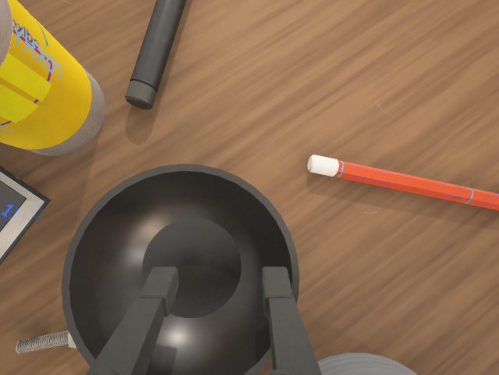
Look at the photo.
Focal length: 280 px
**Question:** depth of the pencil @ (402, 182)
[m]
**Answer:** I'd estimate 0.146 metres.

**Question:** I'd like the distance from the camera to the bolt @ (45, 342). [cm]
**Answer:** I'd say 12.7 centimetres.

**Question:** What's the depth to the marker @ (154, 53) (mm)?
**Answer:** Its depth is about 137 millimetres.

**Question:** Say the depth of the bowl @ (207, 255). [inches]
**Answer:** The depth is 5.5 inches.

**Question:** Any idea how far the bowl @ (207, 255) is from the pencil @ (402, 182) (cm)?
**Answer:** ~10.8 centimetres

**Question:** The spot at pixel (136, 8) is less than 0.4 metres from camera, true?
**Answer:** yes

